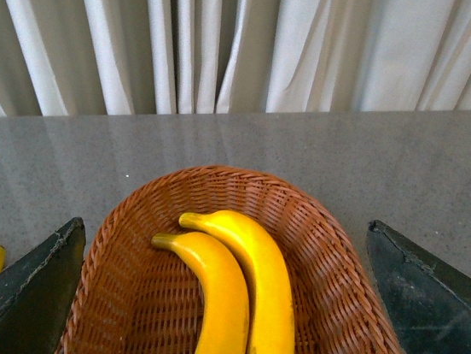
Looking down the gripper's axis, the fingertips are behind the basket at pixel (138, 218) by 204 millimeters.
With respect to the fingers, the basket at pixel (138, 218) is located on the left.
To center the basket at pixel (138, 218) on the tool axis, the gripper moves 72 millimeters left and 174 millimeters down.
